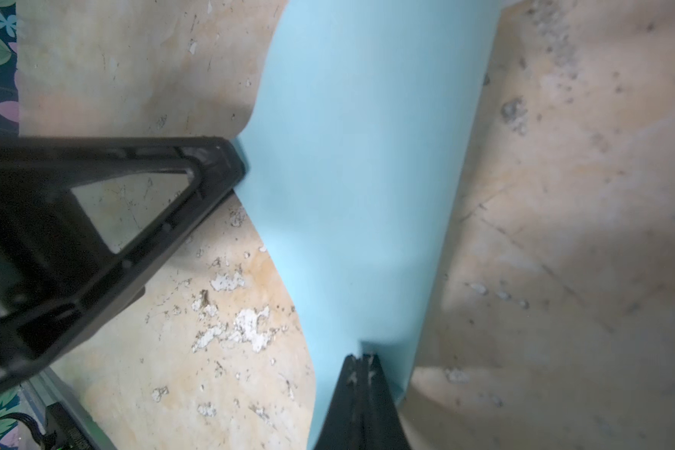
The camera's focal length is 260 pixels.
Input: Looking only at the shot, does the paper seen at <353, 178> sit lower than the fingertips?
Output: no
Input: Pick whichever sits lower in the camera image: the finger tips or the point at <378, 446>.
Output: the point at <378, 446>
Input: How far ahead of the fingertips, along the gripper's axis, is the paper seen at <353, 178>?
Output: about 2.4 cm
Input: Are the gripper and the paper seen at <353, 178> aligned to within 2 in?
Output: no
